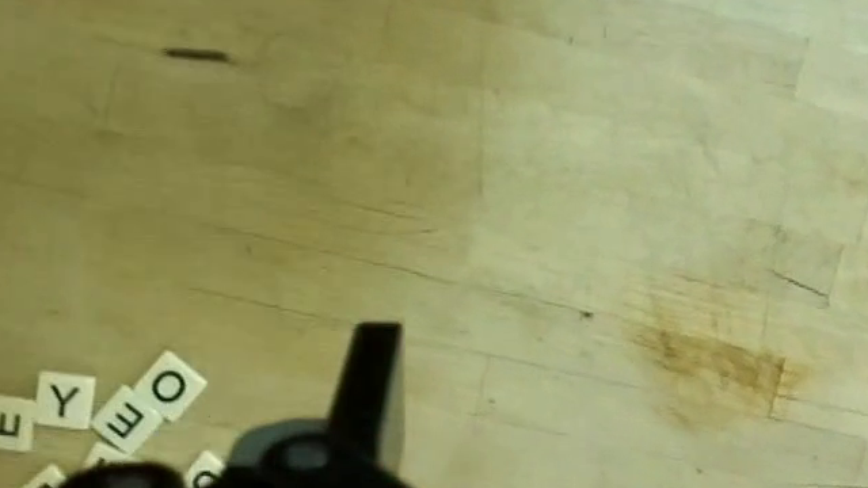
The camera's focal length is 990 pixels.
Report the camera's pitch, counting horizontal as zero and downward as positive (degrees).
86

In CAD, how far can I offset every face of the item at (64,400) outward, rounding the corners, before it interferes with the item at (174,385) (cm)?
1.5

